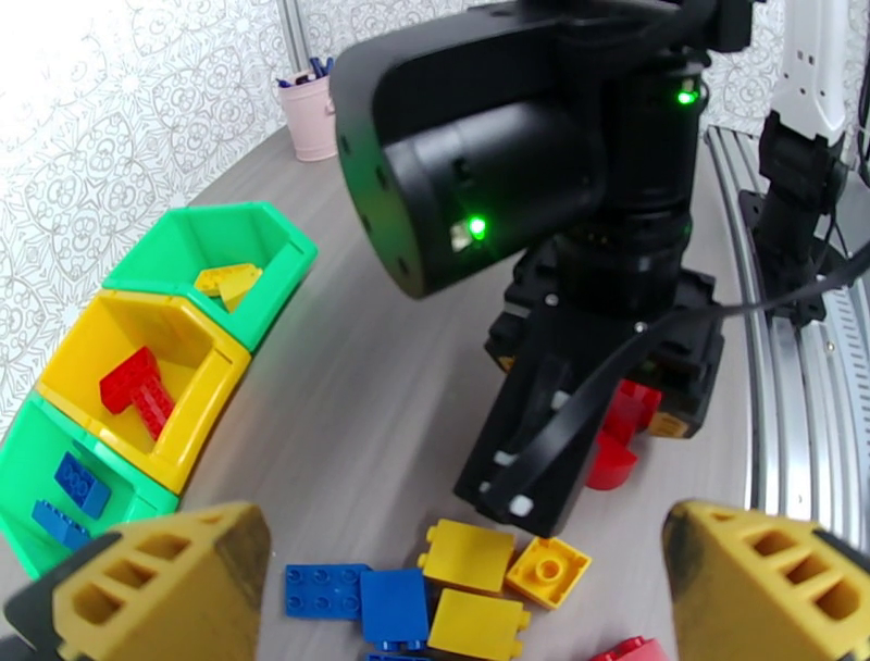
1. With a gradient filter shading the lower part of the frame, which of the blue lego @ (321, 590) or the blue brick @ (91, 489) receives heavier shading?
The blue lego.
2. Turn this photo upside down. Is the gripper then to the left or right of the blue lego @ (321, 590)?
Left.
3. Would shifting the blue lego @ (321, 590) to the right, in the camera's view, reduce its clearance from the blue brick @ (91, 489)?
No.
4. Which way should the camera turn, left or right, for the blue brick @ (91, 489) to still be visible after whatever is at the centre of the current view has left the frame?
Left.
